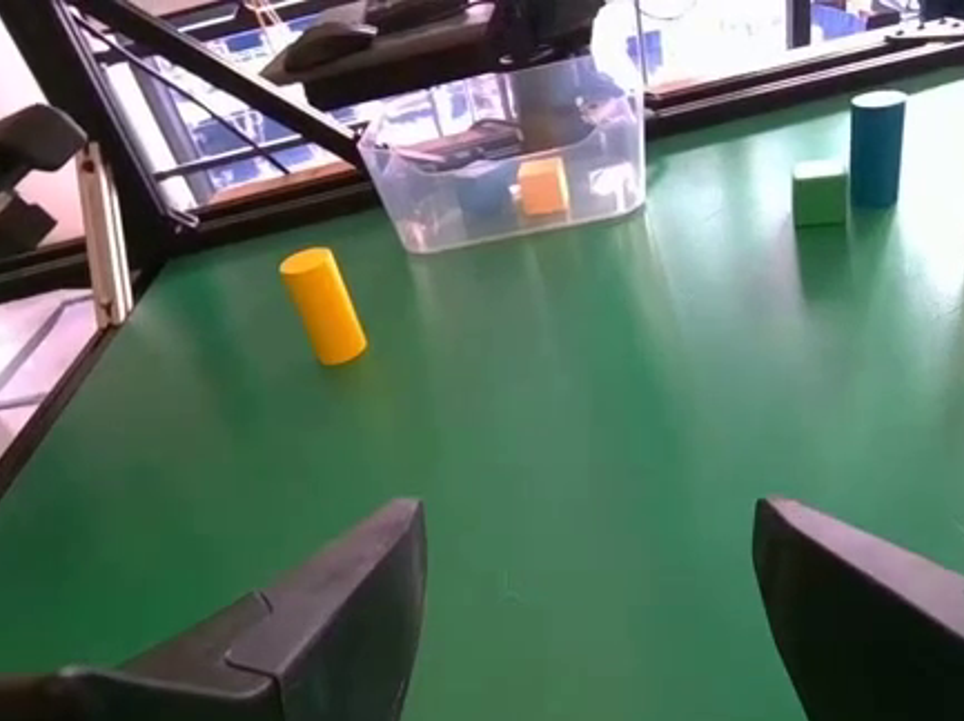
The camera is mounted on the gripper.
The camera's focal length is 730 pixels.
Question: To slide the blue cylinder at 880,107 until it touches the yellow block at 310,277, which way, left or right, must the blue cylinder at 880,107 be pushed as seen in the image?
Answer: left

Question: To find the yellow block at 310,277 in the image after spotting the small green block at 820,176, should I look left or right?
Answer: left

